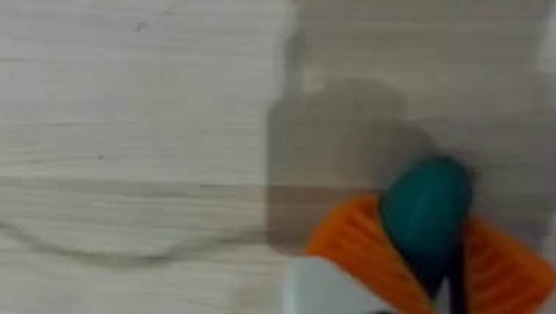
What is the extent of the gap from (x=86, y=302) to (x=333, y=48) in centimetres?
15.8

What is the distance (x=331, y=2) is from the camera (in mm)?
162

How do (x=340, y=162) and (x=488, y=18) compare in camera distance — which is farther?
(x=340, y=162)

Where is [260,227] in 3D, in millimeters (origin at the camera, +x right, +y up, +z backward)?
(-7, -28, -210)

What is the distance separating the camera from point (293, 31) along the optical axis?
0.168 m

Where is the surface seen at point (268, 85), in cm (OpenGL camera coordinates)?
(-0.3, 2.3, -17.7)

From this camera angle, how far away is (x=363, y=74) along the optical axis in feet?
0.571

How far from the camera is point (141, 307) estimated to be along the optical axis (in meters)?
0.238

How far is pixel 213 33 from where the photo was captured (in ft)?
0.555

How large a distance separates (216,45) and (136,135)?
45mm

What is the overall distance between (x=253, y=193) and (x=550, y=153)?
0.105m

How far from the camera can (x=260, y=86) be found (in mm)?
178

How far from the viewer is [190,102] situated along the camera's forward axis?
7.17 inches

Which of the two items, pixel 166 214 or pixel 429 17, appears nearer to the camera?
pixel 429 17

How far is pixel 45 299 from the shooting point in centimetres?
23.8

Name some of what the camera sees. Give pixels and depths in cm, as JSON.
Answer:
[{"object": "dark green vegetable", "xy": [426, 209], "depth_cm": 17.6}]

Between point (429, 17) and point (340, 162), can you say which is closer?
point (429, 17)

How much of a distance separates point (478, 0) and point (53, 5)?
126 millimetres
